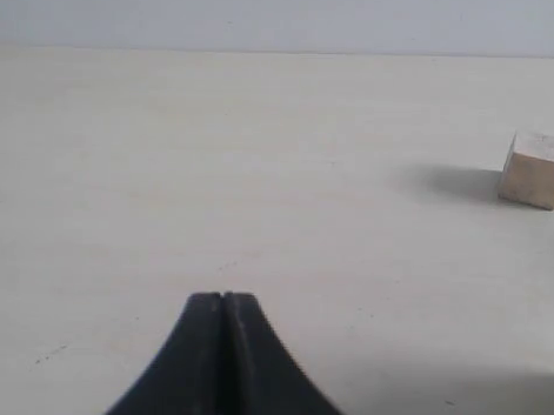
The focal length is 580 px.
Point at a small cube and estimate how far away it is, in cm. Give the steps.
Pixel: (535, 172)
Edge pixels: (527, 203), (545, 135)
Size in the image = √((545 - 527)² + (203 - 135)²) = 70 px
Real size ≈ 5.3 cm
Distance from the camera = focal length × real size / size in the image = 580 × 5.3 / 70 = 43.9 cm
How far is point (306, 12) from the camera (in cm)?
64.0
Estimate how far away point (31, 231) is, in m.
0.41
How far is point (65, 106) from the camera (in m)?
0.56
